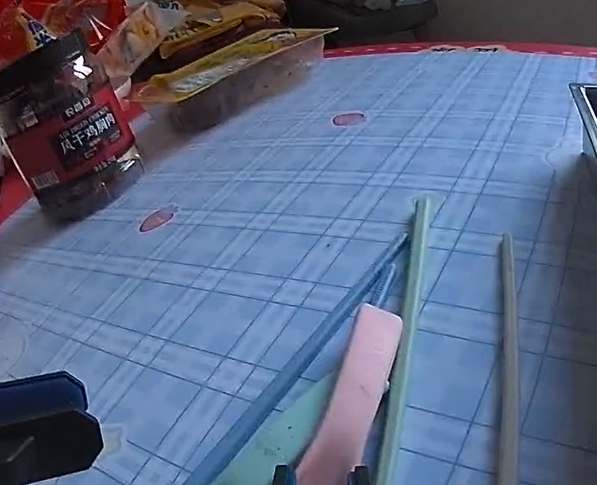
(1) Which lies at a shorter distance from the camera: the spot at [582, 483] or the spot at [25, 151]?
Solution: The spot at [582, 483]
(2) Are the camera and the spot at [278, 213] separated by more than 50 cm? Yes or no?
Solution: No
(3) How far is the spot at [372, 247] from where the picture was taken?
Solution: 23.8 cm
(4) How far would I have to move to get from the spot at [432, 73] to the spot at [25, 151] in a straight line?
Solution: 34.4 cm
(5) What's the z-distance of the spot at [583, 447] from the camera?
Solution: 12.7 cm
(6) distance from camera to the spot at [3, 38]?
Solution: 63.6 cm
